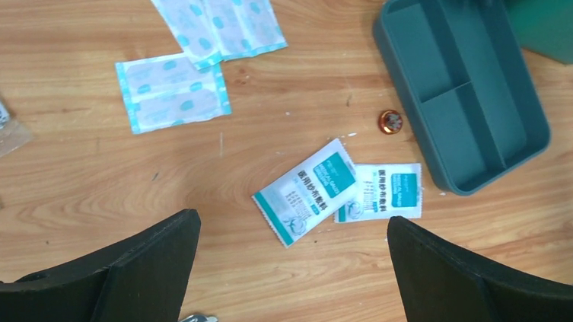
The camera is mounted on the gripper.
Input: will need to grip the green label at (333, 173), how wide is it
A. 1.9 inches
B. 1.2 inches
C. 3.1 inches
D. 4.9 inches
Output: B.
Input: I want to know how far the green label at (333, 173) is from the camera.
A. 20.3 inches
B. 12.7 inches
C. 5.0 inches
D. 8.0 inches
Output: B.
